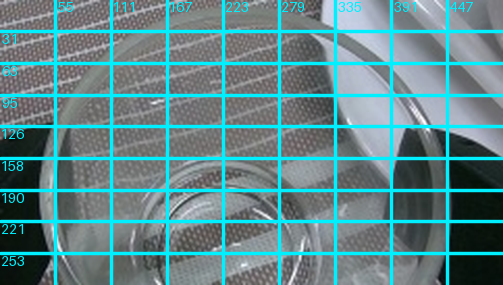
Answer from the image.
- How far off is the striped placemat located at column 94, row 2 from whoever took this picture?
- 19.8 cm
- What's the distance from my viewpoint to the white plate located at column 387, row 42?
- 19.4 cm
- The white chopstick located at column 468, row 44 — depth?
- 18.0 cm
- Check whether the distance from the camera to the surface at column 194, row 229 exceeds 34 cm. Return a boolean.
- false
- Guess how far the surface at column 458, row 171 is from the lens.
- 9.0 cm
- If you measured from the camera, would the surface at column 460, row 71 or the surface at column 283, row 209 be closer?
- the surface at column 283, row 209
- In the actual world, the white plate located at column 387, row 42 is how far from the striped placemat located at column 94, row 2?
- 12.9 cm
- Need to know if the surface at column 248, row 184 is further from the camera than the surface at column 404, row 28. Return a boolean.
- false
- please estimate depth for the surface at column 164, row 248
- 15.3 cm
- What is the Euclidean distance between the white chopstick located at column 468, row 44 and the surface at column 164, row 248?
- 13.5 cm
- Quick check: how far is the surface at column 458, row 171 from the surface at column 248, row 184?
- 8.5 cm
